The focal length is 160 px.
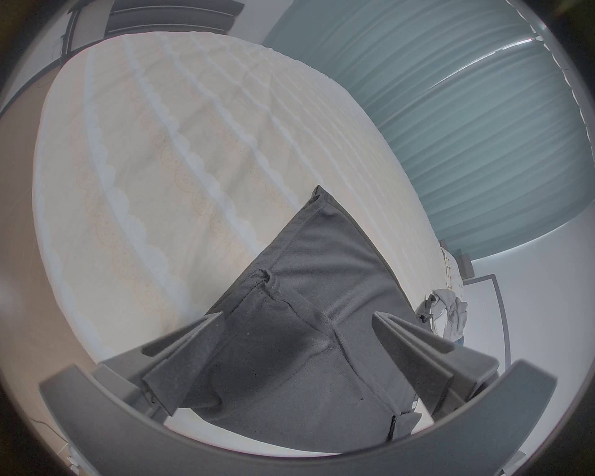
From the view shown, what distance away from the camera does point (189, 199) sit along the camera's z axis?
0.12 metres

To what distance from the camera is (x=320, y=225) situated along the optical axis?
0.654 ft

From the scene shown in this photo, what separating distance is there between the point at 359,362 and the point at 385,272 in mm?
166

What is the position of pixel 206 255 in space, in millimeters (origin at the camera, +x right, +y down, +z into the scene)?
(-72, 14, 118)

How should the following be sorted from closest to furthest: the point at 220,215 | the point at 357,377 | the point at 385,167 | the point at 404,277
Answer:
the point at 220,215 → the point at 357,377 → the point at 404,277 → the point at 385,167

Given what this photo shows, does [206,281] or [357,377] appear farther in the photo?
[357,377]

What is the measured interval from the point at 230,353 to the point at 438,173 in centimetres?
173.5

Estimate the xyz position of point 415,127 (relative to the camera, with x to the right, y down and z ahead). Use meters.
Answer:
(0.998, -0.928, 0.978)

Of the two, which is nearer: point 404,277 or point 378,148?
point 404,277

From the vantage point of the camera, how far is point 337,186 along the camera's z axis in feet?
0.89

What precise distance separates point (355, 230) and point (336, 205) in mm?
51

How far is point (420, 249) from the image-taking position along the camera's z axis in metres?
0.54

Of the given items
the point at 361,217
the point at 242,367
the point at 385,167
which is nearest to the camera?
the point at 242,367

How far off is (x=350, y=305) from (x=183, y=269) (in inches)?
7.32

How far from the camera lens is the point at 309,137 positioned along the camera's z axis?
0.27 m

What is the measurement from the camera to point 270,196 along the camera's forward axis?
176 millimetres

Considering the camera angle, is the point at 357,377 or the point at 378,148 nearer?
the point at 357,377

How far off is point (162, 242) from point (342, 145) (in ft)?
1.31

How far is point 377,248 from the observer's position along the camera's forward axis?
29.5 cm

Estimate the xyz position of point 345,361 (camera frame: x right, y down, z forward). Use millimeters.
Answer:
(57, 144, 154)

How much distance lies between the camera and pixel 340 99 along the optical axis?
0.59 m

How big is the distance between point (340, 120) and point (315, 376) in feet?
1.98

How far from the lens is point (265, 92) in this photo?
23.9 centimetres
